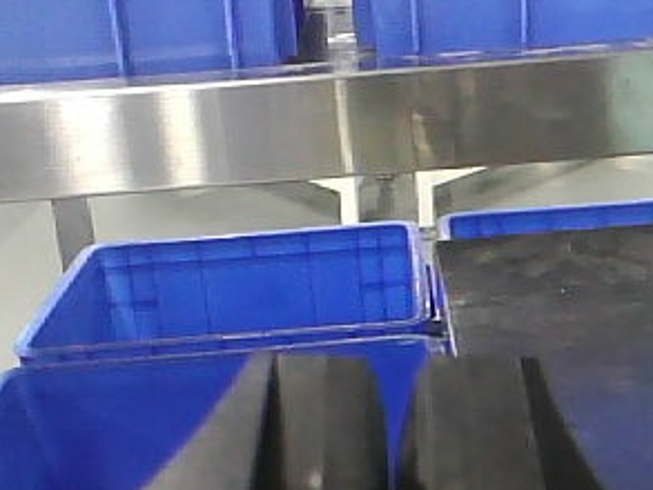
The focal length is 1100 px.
**What distance separates the surface at <186, 388> from the surface at <215, 1>? Answer in metres. Leave out the unit.**
0.558

**Does the surface at <186, 388> lie farther from the camera than the surface at <215, 1>? Reply YES or NO.**
YES

**How far away does the surface at <284, 157> sit from the point where this was shot? Answer in metres. Leave out the unit.**
0.628

**Work out how far the surface at <368, 38> is from the camera's viewpoint. Answer in metres. Leave out the unit.**
0.672

**Depth to the surface at <582, 94>, please. Answer in metres. Leave out the unit.**
0.610

**In three-dimensional space, how far apart are the surface at <649, 281> and the surface at <74, 170>? Answer in metres. Leave out the unit.**
0.320

**0.7 meters: is the surface at <649, 281> farther than that from the camera? Reply YES or NO.**
NO

**Give the depth of the surface at <74, 170> relative to the camera. Answer in metres. Leave out the unit.**
0.628

